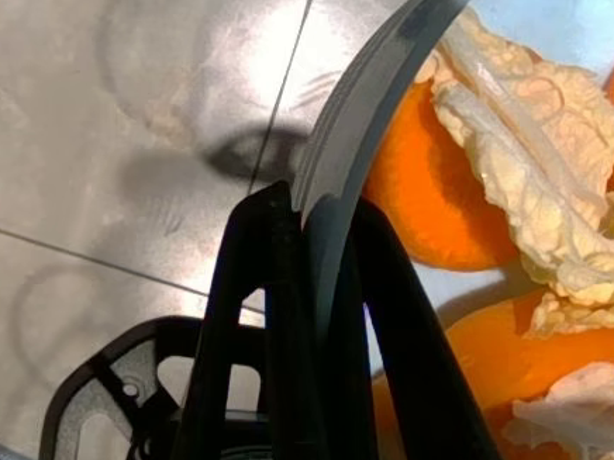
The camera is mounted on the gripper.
Tell me the distance between the camera and the spot at <210, 199>. Roughly is fine. Approx. 902 mm.
Distance, the spot at <210, 199> to the spot at <4, 51>? Roughly is fine. Approx. 246 mm.
How much distance lies between the spot at <249, 118> and the spot at <217, 97>, point to point? Roughly is fine. Approx. 38 mm.
How far from the spot at <148, 206> is the spot at <286, 145>? Roughly is fine. Approx. 149 mm.
Camera-to-spot at <217, 97> range? Roughly is fine. Approx. 891 mm.
